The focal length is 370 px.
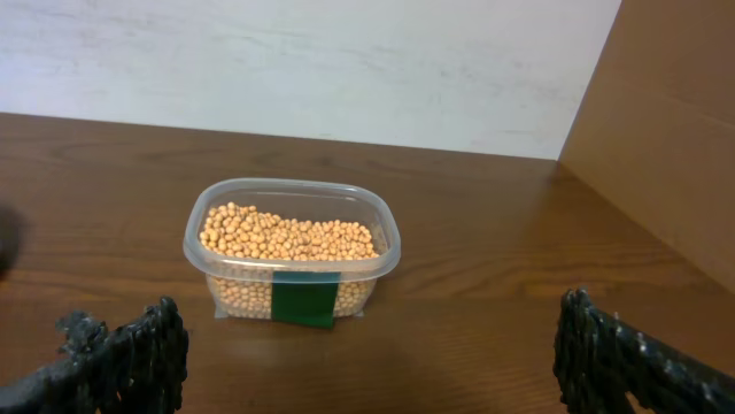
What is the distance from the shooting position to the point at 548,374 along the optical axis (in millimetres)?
290

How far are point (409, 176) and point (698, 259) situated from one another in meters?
0.379

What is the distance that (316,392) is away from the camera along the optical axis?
249 millimetres

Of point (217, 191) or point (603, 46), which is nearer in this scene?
point (217, 191)

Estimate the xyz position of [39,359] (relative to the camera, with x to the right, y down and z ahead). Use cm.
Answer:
(-21.3, 10.1, 24.3)

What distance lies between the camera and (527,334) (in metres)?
0.323

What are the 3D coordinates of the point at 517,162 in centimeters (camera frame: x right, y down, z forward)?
(27.4, -7.5, 66.5)

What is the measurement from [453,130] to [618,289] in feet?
1.151

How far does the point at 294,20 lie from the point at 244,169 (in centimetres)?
21.9

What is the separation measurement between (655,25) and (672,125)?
5.93 inches

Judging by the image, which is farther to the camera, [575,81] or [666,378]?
[575,81]

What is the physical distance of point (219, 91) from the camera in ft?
1.796

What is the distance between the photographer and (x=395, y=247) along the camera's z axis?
11.20 inches

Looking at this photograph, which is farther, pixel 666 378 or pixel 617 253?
pixel 617 253

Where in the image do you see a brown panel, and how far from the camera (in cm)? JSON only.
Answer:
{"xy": [677, 127], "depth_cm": 48.9}

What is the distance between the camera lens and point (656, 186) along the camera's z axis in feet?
1.696

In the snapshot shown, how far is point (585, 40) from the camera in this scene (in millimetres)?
602

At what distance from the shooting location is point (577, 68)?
2.049 ft
